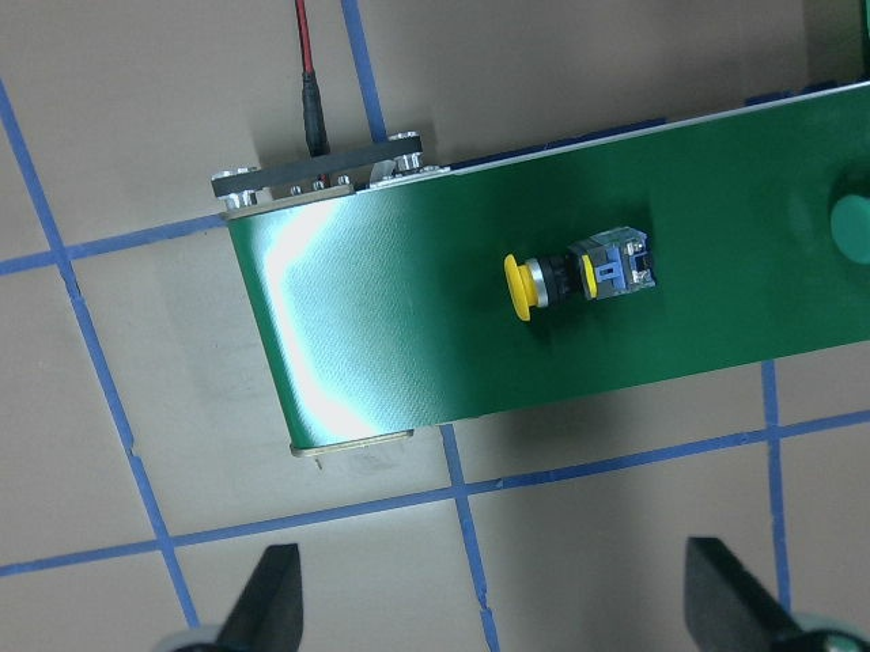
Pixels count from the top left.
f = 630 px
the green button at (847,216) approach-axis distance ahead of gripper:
8.2 inches.
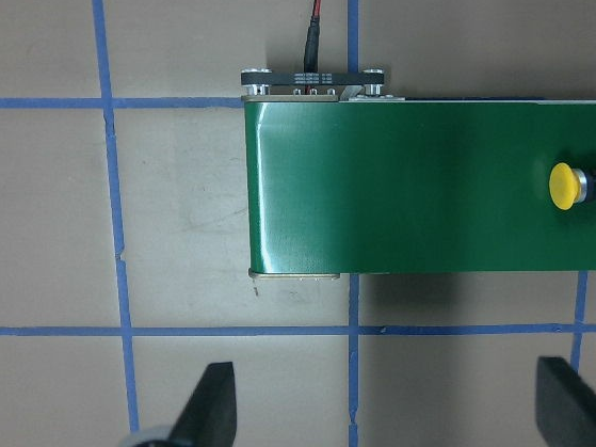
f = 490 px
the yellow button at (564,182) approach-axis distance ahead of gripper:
10.1 inches.
